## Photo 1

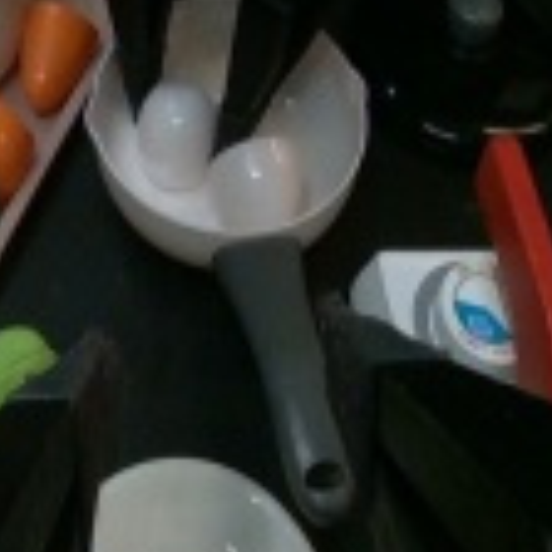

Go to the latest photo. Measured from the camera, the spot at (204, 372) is 0.313 m away.
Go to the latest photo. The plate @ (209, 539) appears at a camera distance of 0.271 m.
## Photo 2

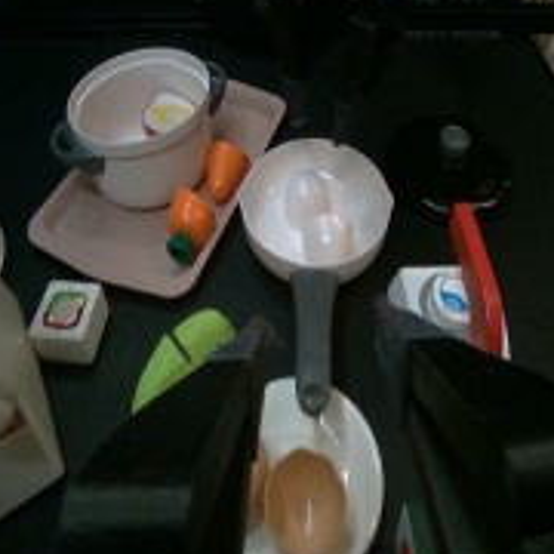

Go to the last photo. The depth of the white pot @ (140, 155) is 0.386 m.
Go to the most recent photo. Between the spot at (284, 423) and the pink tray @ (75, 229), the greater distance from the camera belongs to the pink tray @ (75, 229).
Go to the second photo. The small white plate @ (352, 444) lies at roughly 0.301 m from the camera.
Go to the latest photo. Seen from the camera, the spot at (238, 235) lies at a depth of 0.415 m.
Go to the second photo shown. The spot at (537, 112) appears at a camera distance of 0.495 m.
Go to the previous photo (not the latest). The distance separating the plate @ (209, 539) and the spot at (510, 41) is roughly 0.256 m.
